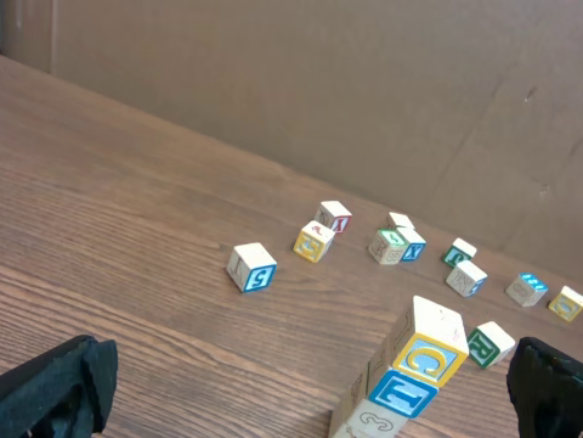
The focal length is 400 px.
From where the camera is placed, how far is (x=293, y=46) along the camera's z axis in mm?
564

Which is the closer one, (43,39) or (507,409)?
(507,409)

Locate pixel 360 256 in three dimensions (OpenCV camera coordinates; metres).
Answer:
(0.083, 0.045, 0.475)

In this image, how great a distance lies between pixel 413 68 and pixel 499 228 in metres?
0.289

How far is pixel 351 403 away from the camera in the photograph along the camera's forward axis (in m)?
0.243

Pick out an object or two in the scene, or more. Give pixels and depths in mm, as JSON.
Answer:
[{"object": "cardboard wall", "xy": [394, 96], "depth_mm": 565}, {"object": "tower", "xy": [419, 366], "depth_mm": 206}]

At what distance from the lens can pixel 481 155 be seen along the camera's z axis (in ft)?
1.895

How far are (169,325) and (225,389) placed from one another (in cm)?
6.6

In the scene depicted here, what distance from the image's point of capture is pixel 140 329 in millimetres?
285

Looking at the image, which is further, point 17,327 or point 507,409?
point 507,409

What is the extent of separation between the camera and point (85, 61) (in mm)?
639

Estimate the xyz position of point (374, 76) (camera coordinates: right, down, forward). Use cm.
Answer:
(11.8, -20.3, 55.8)

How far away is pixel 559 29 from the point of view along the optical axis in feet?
1.602

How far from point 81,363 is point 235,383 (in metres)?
0.212

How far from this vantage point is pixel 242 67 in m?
0.592

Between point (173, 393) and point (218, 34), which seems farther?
point (218, 34)

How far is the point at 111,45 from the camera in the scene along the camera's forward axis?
24.35 inches

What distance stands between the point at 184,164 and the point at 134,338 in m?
0.286
